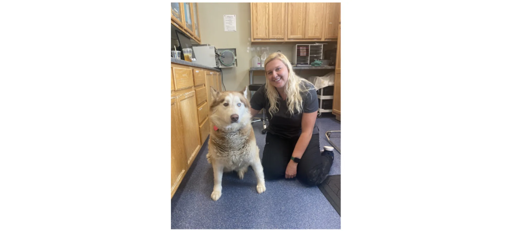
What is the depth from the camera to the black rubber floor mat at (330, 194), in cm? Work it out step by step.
Opposite edges: (339, 174), (339, 215)
Actual size across the line of sight ≈ 28.9 cm
Apparent size = 215 − 174 = 41 px
Focal length ≈ 170 px
Depth = focal length × actual size ÷ apparent size = 170 × 28.9 ÷ 41 = 119.8 cm
